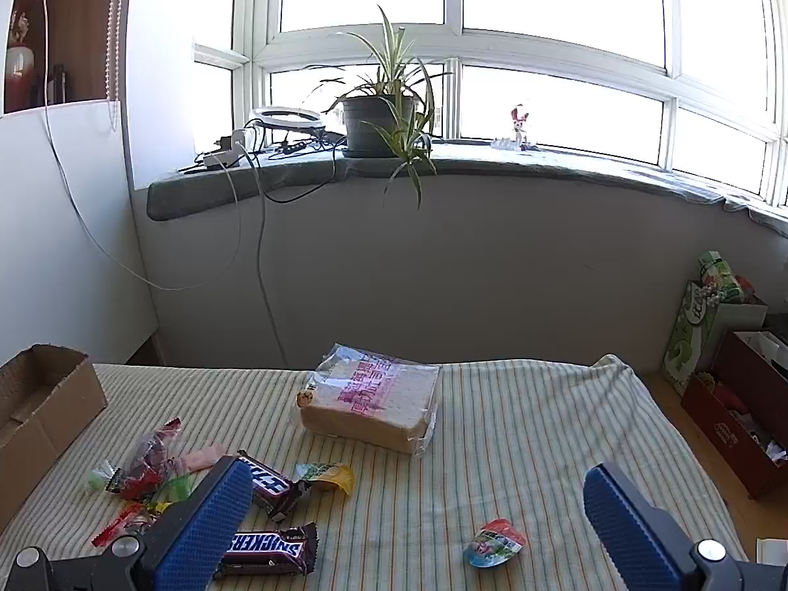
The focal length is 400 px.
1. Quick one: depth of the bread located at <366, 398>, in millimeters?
325 millimeters
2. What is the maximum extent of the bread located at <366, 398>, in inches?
4.3 inches
